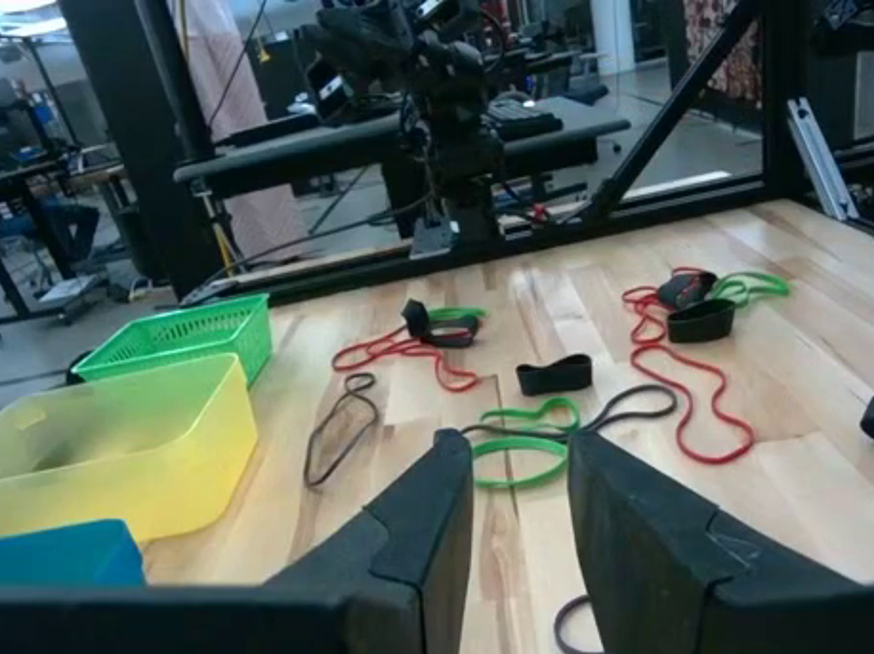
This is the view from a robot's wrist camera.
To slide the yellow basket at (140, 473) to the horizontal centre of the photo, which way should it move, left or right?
right
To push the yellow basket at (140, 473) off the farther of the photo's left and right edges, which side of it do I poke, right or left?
left
